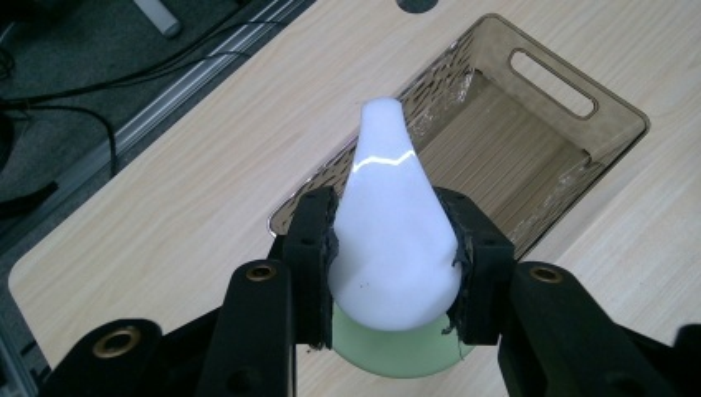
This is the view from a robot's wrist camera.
| the surface at (119, 28) z distance from camera | 51.7in |
| distant one of the surface at (290, 111), the surface at (171, 348) | the surface at (290, 111) |
| which nearer the surface at (73, 305) vs the surface at (40, 166) | the surface at (73, 305) |
| farther from lens, the surface at (596, 164) or the surface at (124, 35) | the surface at (124, 35) |
